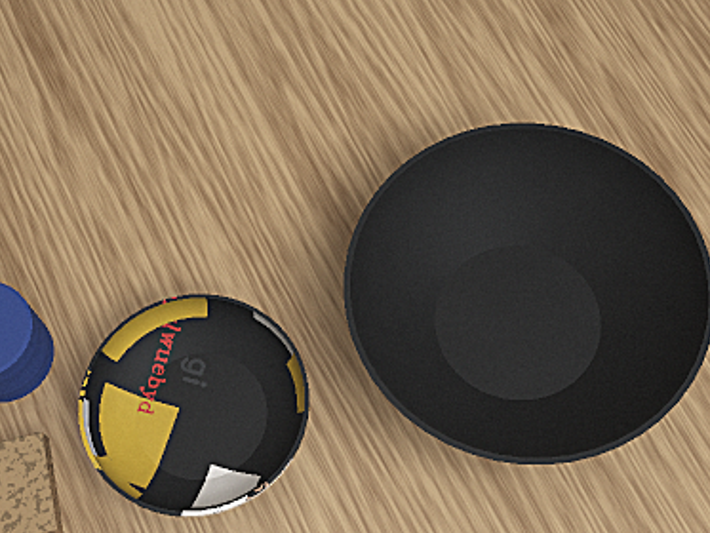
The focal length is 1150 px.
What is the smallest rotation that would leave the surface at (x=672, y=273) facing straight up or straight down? 52°
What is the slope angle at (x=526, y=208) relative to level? 41°
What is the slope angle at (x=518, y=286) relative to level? 0°
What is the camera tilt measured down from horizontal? 66°
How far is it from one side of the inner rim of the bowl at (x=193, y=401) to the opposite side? 108 mm
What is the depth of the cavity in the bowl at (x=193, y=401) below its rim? 24 mm
